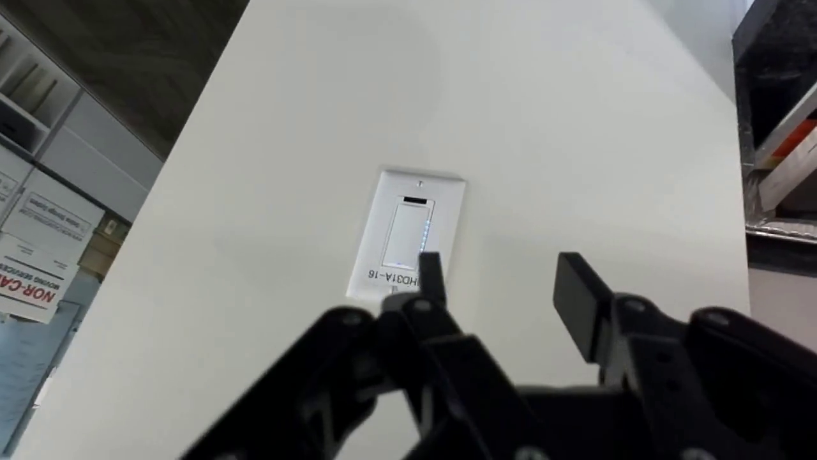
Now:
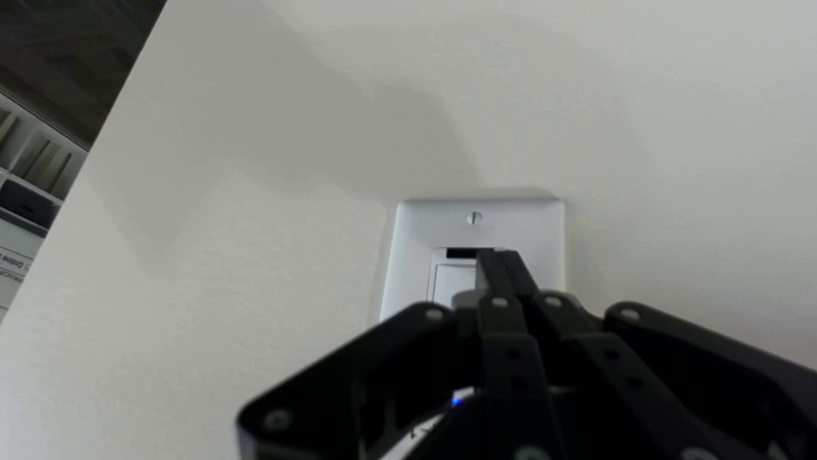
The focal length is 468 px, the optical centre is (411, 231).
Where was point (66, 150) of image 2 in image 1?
[52, 76]
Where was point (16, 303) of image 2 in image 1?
[152, 196]
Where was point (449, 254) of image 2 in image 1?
[405, 199]
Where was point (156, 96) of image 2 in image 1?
[238, 83]
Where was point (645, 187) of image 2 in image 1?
[505, 180]
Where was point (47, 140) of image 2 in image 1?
[35, 64]
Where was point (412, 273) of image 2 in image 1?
[384, 207]
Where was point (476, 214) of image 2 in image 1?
[421, 182]
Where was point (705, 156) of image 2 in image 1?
[536, 169]
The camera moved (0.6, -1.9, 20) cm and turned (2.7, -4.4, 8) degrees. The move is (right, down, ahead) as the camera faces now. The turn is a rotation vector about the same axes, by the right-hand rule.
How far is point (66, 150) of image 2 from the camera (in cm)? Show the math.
Match in image 1: (52, 76)
Lens distortion: small
Without the rotation = (52, 76) rotated by (-2.7, 4.4, -8) degrees = (95, 153)
Disparity in x = 95 - 66 = 29 px
Pixels from centre = 95 - 411 = -316 px
Depth = (focal length × move right - pixels from centre × move ahead) / disparity = (468 × 0.6 - (-316) × 20) / 29 = (280.8 - (-6320)) / 29 = 6600.8 / 29 = 227.6 cm
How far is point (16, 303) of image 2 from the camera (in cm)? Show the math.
Match in image 1: (152, 196)
Lens distortion: small
Without the rotation = (152, 196) rotated by (-2.7, 4.4, -8) degrees = (196, 251)
Disparity in x = 196 - 16 = 180 px
Pixels from centre = 196 - 411 = -215 px
Depth = (focal length × move right - pixels from centre × move ahead) / disparity = (468 × 0.6 - (-215) × 20) / 180 = (280.8 - (-4300)) / 180 = 4580.8 / 180 = 25.4 cm
